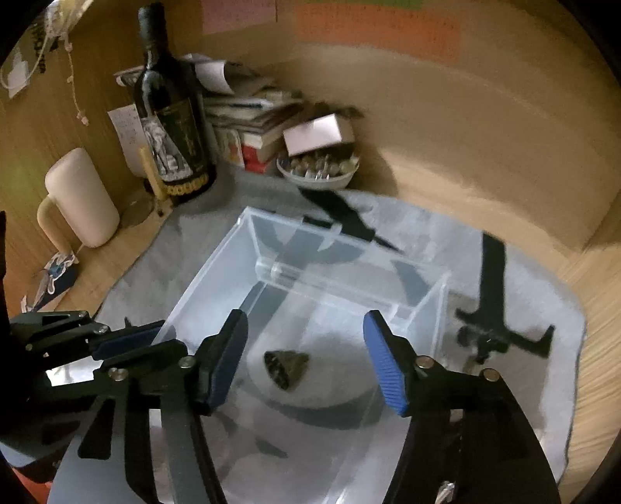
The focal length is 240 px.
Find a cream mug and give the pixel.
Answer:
(78, 202)

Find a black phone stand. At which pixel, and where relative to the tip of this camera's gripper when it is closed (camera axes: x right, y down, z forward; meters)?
(500,330), offset (0.210, 0.043, 0.054)

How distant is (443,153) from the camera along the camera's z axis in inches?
10.07

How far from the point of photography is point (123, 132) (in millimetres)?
264

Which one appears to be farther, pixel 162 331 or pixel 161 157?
pixel 161 157

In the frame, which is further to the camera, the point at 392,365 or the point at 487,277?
the point at 487,277

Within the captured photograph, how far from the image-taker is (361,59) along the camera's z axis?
216 mm

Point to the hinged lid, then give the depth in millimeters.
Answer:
(333, 267), 191 millimeters

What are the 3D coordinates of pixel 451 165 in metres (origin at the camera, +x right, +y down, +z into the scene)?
(0.199, -0.122, 0.260)

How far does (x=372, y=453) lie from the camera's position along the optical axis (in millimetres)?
130

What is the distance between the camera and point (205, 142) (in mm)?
246

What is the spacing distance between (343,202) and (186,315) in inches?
8.50

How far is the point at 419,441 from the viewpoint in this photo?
41 millimetres

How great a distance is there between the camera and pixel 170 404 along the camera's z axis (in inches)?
2.09

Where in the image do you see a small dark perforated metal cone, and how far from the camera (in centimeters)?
(286, 368), 17.5 centimeters

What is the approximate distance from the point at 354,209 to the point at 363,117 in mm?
131

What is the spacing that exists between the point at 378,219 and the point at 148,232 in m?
0.313

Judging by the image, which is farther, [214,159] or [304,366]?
[214,159]

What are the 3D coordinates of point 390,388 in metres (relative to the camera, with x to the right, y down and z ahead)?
(0.031, 0.047, 0.072)

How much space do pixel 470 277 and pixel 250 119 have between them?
30.8cm

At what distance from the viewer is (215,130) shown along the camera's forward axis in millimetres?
261
